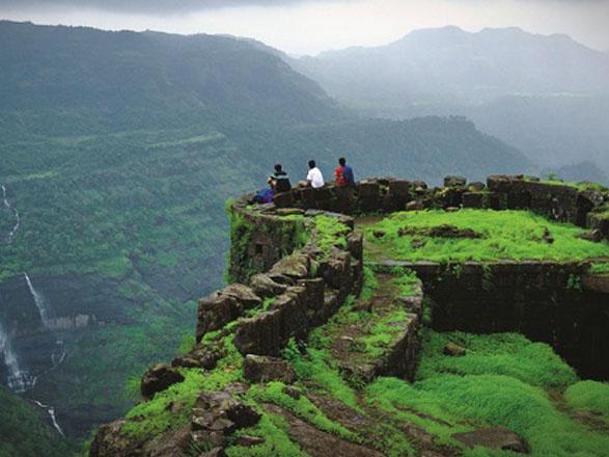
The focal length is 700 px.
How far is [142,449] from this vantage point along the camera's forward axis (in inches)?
220

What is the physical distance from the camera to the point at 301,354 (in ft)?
27.9

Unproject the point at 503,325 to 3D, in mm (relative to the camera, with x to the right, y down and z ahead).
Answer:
(3991, 1944, 13937)

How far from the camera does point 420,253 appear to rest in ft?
48.4

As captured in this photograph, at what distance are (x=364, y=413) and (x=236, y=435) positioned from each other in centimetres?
189

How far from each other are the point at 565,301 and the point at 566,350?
977 mm

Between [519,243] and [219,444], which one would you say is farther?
[519,243]

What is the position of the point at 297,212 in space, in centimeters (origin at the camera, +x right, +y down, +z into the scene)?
(-18, -39, 1711)

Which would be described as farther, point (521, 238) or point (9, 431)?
point (9, 431)

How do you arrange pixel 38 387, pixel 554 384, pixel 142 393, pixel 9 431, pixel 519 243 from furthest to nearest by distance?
pixel 38 387
pixel 9 431
pixel 519 243
pixel 554 384
pixel 142 393

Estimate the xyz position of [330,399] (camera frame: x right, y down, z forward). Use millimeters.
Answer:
(268, 1760, 7200)

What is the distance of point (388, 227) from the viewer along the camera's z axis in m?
17.5

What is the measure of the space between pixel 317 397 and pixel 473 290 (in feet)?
24.4

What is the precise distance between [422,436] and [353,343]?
2.76 meters

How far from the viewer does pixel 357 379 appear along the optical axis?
8.20 metres

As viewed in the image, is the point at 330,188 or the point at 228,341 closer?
the point at 228,341

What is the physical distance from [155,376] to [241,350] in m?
1.13

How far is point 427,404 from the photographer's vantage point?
25.9ft

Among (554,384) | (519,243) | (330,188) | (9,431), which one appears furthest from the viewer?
(9,431)

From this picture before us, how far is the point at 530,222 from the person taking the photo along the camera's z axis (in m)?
17.9

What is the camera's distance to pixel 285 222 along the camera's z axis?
51.9 ft

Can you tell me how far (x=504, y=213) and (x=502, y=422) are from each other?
479 inches

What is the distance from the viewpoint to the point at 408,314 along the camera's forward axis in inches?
428
